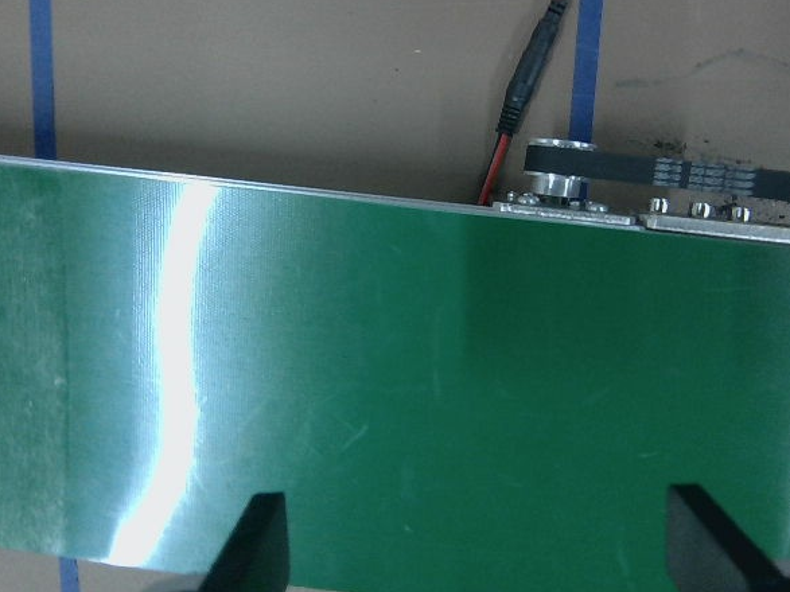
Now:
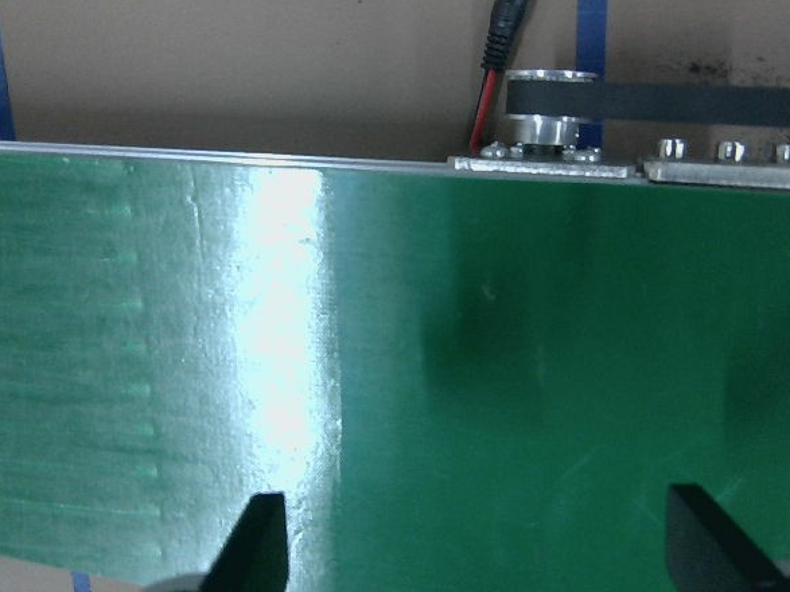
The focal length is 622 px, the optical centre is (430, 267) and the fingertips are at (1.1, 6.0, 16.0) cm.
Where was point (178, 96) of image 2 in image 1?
[221, 134]
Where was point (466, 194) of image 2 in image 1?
[504, 231]
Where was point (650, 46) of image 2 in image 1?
[626, 125]
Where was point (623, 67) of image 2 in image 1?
[604, 140]
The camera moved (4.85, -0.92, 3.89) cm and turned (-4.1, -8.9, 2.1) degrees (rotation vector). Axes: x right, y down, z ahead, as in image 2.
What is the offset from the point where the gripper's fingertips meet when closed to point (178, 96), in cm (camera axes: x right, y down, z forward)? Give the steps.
Match in image 1: (221, 134)
Lens distortion: small
With the camera's turn undone = (221, 134) rotated by (4.1, 8.9, -2.1) degrees = (316, 99)
Parallax in x = 316 - 178 = 138 px
Pixels from centre = 316 - 430 = -114 px
Depth = (focal length * move right - pixels from centre * move ahead) / parallax = (622 * 4.85 - (-114) * 3.89) / 138 = (3016.7 - (-443.46)) / 138 = 3460.16 / 138 = 25.1 cm
Right of the camera = (x - centre x) * depth / focal length = (178 - 430) * 25.1 / 622 = -10.2 cm
Down from the camera = (y - centre y) * depth / focal length = (96 - 267) * 25.1 / 622 = -6.9 cm
From the fingertips = (right, down, depth) - fingertips = (-10.2, -6.9, 25.1) - (1.1, 6.0, 16.0) = (-11.3, -12.9, 9.1) cm
Would the fingertips close on that exact spot? no
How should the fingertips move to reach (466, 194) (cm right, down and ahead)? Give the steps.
Match in image 1: (504, 231)
Lens distortion: small
With the camera's turn undone = (504, 231) rotated by (4.1, 8.9, -2.1) degrees = (603, 180)
Parallax in x = 603 - 466 = 137 px
Pixels from centre = 603 - 430 = 173 px
Depth = (focal length * move right - pixels from centre * move ahead) / parallax = (622 * 4.85 - 173 * 3.89) / 137 = (3016.7 - 672.97) / 137 = 2343.73 / 137 = 17.1 cm
Right of the camera = (x - centre x) * depth / focal length = (466 - 430) * 17.1 / 622 = 1.0 cm
Down from the camera = (y - centre y) * depth / focal length = (194 - 267) * 17.1 / 622 = -2.0 cm
From the fingertips = (right, down, depth) - fingertips = (1.0, -2.0, 17.1) - (1.1, 6.0, 16.0) = (-0.1, -8.0, 1.1) cm
Would the fingertips close on that exact spot? no
